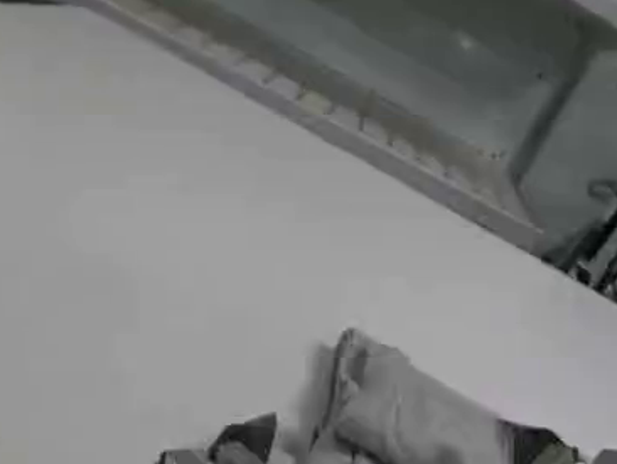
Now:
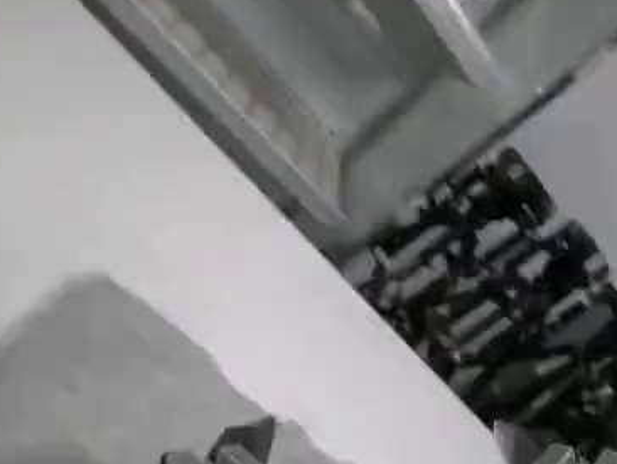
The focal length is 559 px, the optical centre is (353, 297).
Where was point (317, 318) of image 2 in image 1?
[592, 334]
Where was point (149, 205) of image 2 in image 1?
[410, 268]
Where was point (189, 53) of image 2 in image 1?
[352, 128]
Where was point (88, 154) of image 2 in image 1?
[347, 238]
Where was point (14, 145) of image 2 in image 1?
[298, 249]
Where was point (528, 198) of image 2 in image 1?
out of view
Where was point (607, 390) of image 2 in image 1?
out of view
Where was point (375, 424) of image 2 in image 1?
out of view
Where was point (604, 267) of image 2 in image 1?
out of view
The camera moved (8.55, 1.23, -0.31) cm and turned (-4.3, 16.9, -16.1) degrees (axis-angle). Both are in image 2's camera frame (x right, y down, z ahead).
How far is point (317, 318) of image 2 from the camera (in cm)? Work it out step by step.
Match in image 1: (592, 334)
Lens distortion: small
Corrected for the turn = (592, 334) rotated by (4.3, -16.9, 16.1) degrees = (403, 329)
Shift in x = 403 - 317 = 86 px
Pixels from centre = 403 - 353 = 50 px
Depth = (focal length * move right - pixels from centre * move ahead) / shift = (559 * 8.55 - 50 * (-0.31)) / 86 = (4779.45 - (-15.5)) / 86 = 4794.95 / 86 = 55.8 cm
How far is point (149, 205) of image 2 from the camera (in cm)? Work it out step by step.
Match in image 1: (410, 268)
Lens distortion: small
Corrected for the turn = (410, 268) rotated by (4.3, -16.9, 16.1) degrees = (258, 219)
Shift in x = 258 - 149 = 109 px
Pixels from centre = 258 - 353 = -95 px
Depth = (focal length * move right - pixels from centre * move ahead) / shift = (559 * 8.55 - (-95) * (-0.31)) / 109 = (4779.45 - 29.45) / 109 = 4750 / 109 = 43.6 cm
